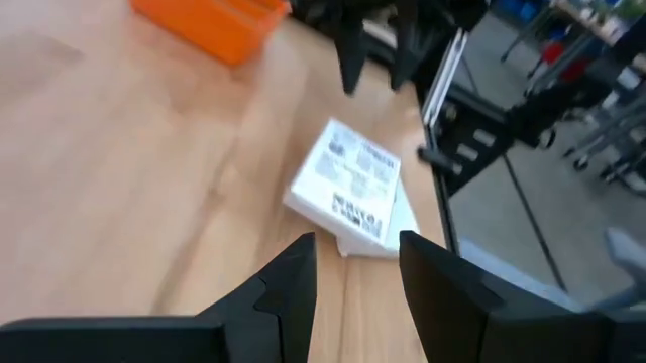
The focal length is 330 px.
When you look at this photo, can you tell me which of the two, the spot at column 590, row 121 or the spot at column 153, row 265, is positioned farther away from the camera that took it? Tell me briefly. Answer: That would be the spot at column 590, row 121.
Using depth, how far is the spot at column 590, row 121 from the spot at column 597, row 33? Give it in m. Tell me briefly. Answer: About 0.922 meters.
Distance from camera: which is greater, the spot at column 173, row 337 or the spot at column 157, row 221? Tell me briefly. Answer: The spot at column 157, row 221, by depth.
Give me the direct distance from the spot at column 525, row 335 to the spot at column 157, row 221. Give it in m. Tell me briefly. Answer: ~0.218 meters
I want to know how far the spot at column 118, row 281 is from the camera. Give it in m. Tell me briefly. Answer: The depth is 0.183 meters.
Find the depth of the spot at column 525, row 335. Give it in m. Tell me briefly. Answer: I'd estimate 0.048 meters.
